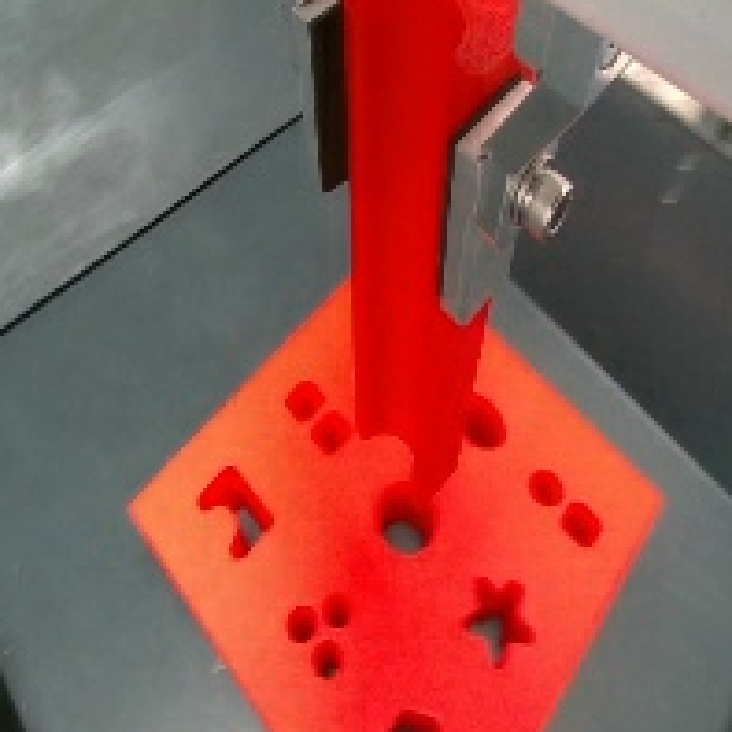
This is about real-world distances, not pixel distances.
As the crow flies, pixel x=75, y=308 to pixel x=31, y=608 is 17.8 centimetres.
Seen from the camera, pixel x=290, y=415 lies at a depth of 37.1 centimetres.
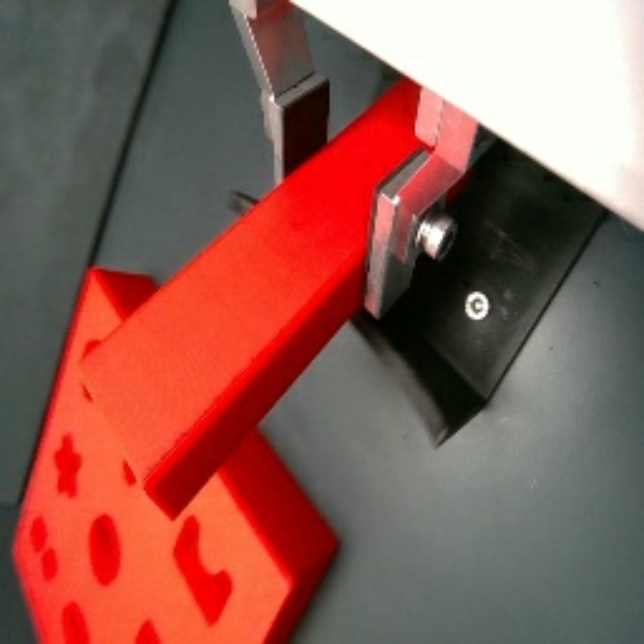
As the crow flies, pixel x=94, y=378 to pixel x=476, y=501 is 17.1 centimetres.
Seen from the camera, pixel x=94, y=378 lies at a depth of 12.0 centimetres.
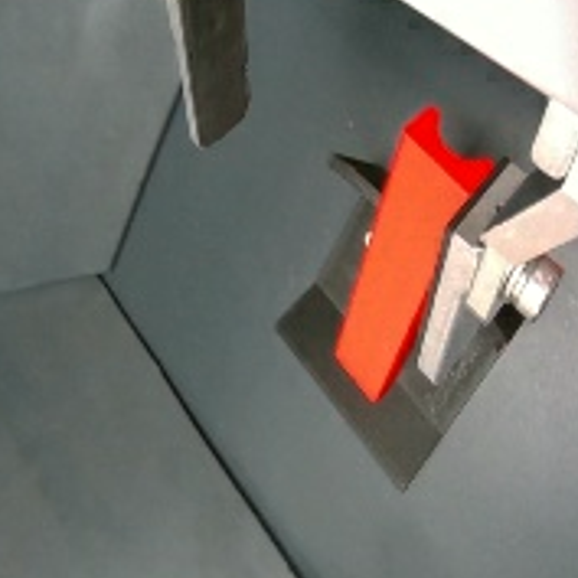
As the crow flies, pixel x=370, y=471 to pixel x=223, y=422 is 13.3 centimetres.
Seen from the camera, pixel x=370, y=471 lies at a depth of 36.7 centimetres.
